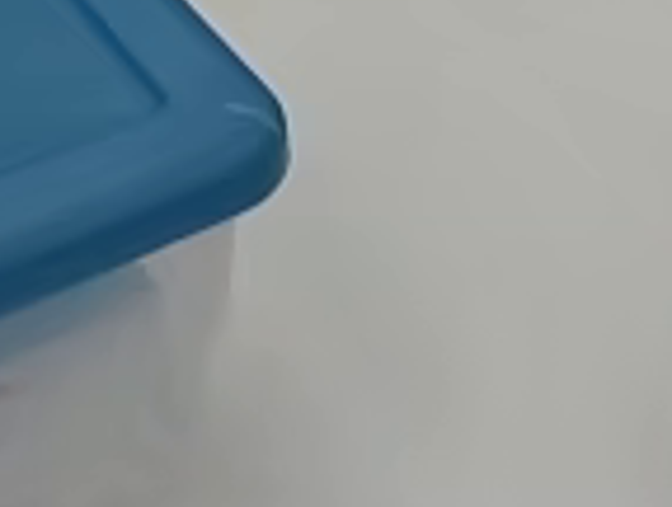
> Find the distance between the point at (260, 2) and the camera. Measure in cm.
Approximately 75.9 cm
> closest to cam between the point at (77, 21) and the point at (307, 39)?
The point at (77, 21)
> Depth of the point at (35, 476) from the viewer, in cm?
Approximately 44.5 cm
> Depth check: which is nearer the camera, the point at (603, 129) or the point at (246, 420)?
The point at (246, 420)
